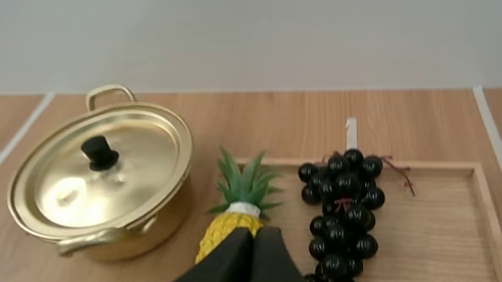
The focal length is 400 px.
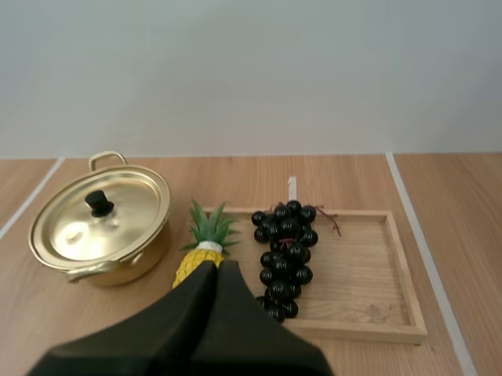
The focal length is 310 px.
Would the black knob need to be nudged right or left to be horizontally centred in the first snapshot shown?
Right.
